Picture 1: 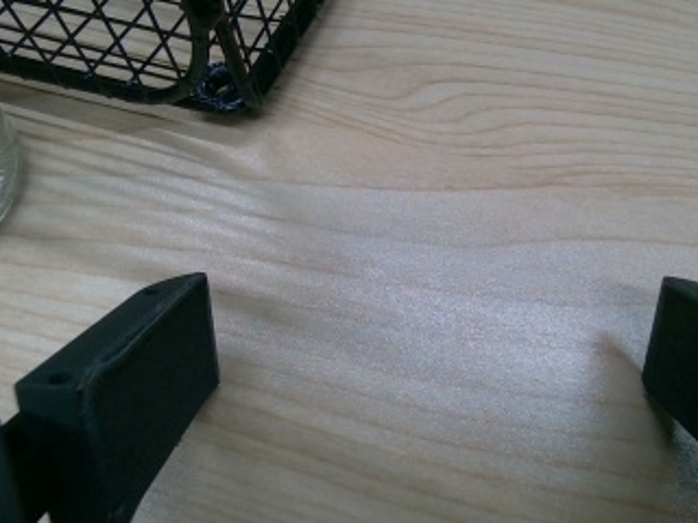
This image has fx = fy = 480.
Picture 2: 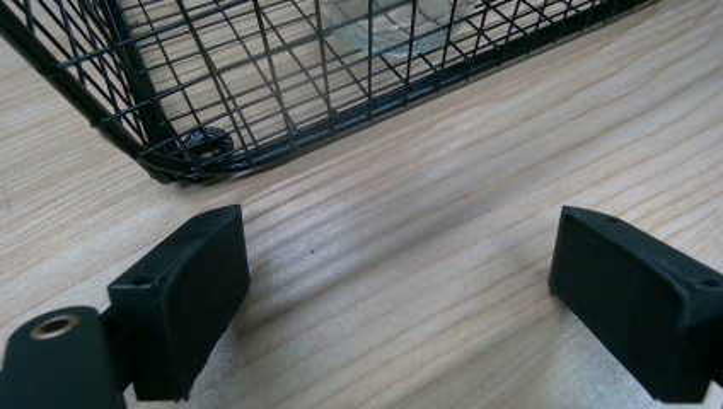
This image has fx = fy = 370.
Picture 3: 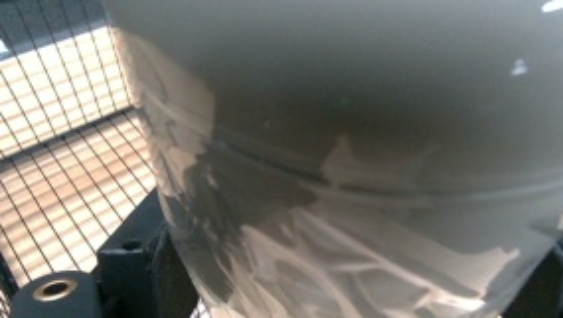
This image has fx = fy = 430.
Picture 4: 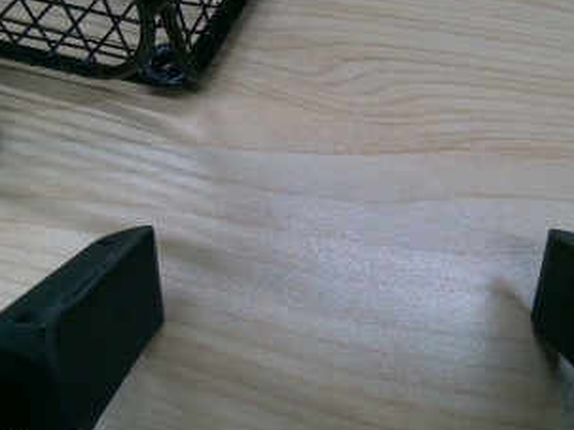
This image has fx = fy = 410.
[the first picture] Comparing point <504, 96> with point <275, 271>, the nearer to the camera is point <275, 271>.
